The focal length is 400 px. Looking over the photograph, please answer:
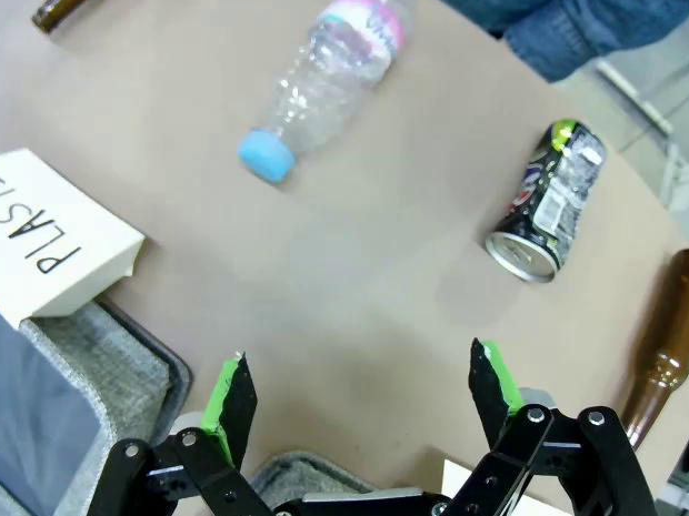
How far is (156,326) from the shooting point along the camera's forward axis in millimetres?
237

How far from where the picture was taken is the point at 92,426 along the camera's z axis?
21.9 centimetres

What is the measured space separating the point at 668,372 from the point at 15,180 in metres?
0.483

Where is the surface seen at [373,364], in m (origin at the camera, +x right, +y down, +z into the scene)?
(0.019, 0.068, 0.251)

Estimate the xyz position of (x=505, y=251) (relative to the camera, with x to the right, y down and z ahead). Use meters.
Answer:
(0.106, -0.005, 0.254)

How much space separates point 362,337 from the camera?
0.252m

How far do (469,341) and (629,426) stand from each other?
16.4 centimetres

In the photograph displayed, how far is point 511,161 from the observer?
0.926 ft

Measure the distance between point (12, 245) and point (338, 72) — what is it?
0.208m

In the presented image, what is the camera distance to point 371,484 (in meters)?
0.241

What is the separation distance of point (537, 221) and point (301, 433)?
0.198m

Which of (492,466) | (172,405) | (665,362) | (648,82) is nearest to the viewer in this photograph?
(492,466)

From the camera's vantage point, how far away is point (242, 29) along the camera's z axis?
0.267m

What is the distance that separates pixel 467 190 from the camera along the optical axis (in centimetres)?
27.4

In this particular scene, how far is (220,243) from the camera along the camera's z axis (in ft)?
0.814

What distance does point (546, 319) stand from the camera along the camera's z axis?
0.270 meters

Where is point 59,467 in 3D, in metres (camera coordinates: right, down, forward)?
(-0.206, 0.150, 0.212)

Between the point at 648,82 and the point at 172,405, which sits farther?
the point at 648,82

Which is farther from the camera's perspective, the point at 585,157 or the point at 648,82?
the point at 648,82

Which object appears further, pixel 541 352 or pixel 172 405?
pixel 541 352

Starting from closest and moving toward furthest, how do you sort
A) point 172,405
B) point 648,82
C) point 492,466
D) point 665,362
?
1. point 492,466
2. point 172,405
3. point 665,362
4. point 648,82

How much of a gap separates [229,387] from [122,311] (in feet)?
0.515

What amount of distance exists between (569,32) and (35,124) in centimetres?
48.0
